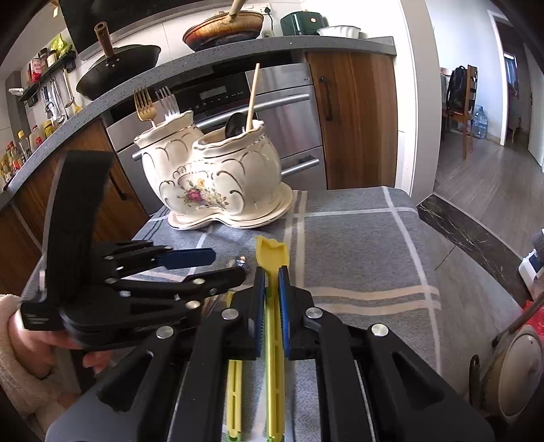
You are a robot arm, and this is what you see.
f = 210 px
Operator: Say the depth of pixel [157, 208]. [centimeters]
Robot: 54.4 cm
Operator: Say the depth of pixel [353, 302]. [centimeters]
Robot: 15.4 cm
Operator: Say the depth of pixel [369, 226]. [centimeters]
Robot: 21.4 cm
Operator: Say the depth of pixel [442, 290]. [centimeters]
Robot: 54.7 cm
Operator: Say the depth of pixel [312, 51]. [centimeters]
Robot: 46.0 cm
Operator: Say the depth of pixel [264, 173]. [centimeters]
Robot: 20.9 cm
